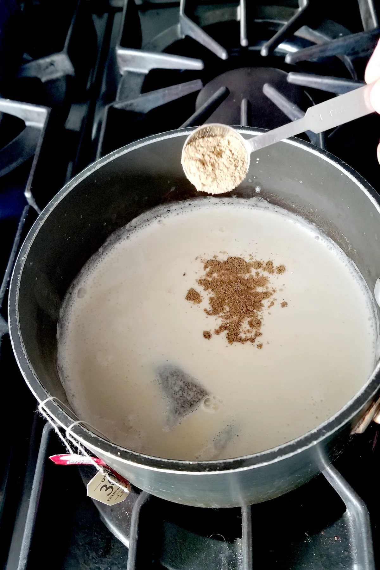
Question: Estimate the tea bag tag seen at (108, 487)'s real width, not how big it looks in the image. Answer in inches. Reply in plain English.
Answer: The tea bag tag seen at (108, 487) is roughly 0.9 inches across.

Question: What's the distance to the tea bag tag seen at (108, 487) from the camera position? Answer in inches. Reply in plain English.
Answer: The distance between the lens and the tea bag tag seen at (108, 487) is 14.9 inches.

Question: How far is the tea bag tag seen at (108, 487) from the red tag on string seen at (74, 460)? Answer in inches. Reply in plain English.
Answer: The 3D distance between the tea bag tag seen at (108, 487) and the red tag on string seen at (74, 460) comes to 1.0 inches.

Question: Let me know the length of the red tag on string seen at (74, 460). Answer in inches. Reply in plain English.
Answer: In real life, the red tag on string seen at (74, 460) is about 1.1 inches long.

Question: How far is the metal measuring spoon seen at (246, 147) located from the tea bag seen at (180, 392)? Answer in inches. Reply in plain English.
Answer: The 3D distance between the metal measuring spoon seen at (246, 147) and the tea bag seen at (180, 392) comes to 5.9 inches.

